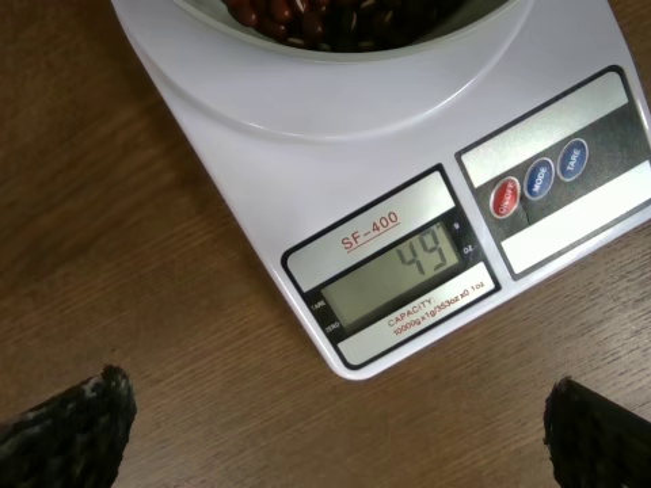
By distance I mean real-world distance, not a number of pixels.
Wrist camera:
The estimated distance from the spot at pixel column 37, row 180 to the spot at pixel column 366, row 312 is 5.6 inches.
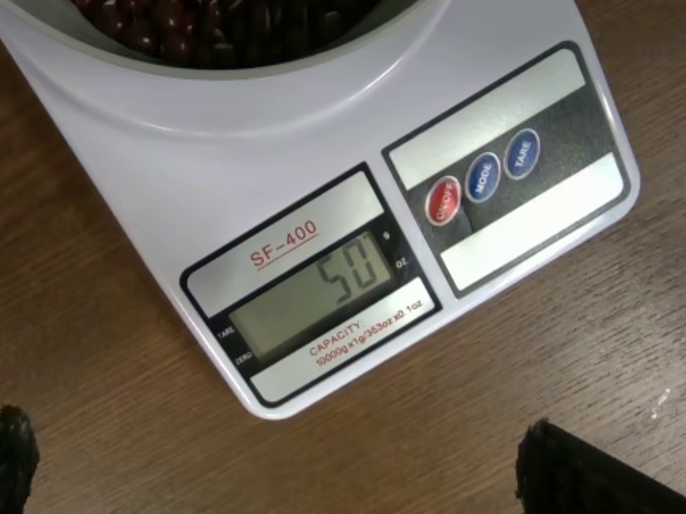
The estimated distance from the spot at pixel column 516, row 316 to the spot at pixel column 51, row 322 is 6.6 inches.
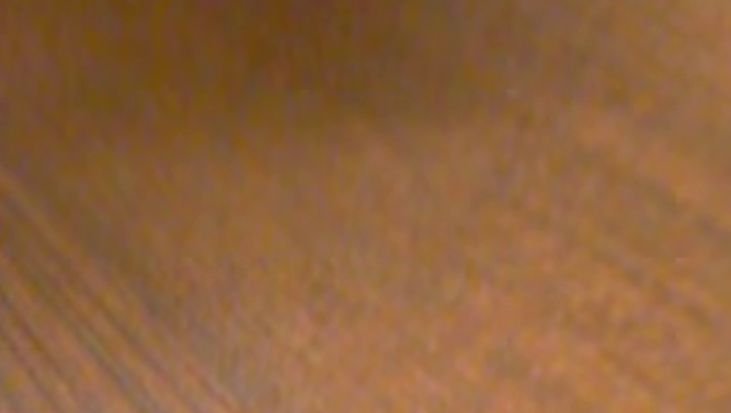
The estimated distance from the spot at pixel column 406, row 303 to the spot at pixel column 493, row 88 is 2.6 inches.
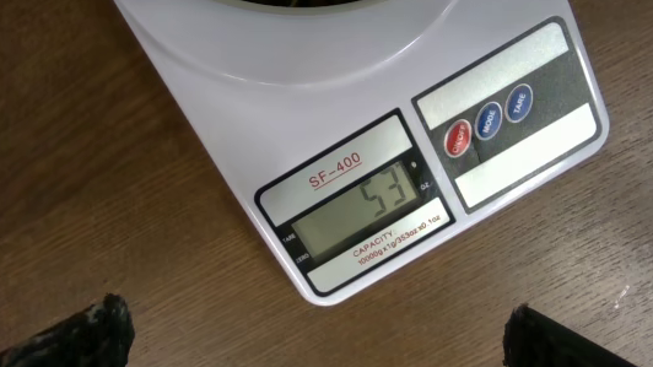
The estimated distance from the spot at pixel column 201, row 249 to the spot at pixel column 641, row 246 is 8.4 inches.
